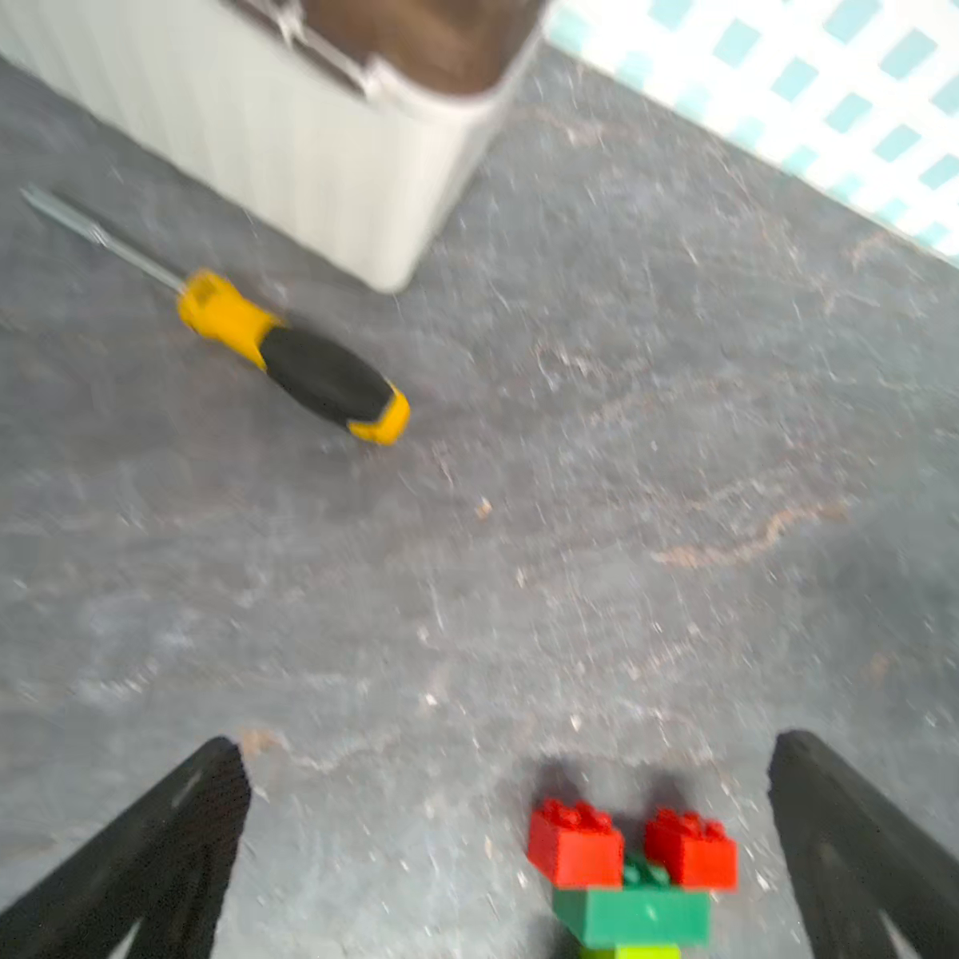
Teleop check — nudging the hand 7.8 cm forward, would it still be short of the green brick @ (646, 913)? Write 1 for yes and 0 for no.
0
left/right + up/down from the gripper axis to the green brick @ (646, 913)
Right by 2.4 in, down by 6.9 in.
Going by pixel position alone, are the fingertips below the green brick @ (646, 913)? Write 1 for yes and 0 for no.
0.
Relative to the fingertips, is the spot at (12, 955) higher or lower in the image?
Lower.
